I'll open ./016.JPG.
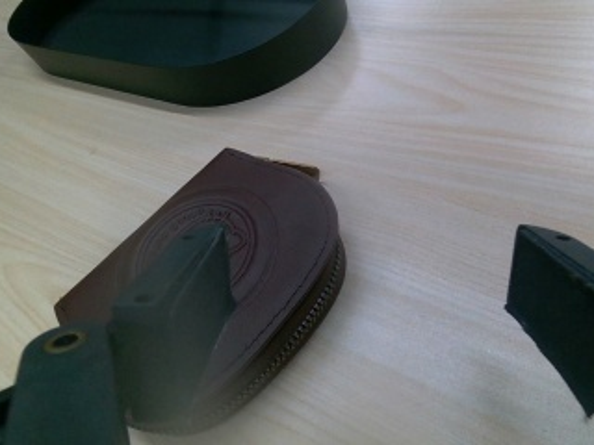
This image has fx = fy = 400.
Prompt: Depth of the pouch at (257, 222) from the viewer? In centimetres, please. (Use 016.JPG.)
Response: 16.0 cm

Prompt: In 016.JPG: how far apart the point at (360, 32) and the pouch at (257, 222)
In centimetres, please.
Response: 16.6 cm

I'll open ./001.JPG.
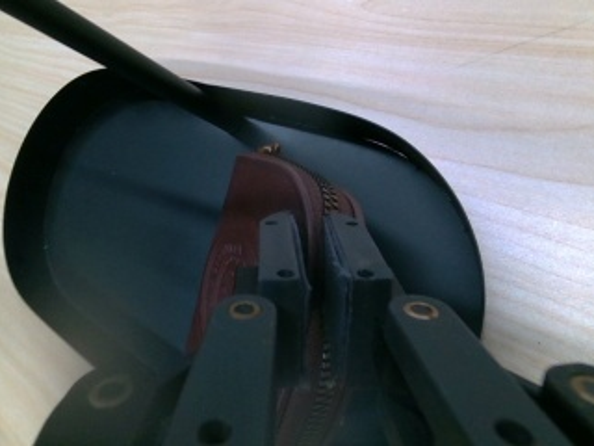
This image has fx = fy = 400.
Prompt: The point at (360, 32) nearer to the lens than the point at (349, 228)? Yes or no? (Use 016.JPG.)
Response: no

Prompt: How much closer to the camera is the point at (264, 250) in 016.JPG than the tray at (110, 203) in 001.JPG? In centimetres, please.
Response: 10.3 cm

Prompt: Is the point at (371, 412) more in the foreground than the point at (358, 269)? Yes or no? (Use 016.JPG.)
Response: yes

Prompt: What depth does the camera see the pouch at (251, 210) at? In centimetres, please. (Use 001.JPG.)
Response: 16.7 cm

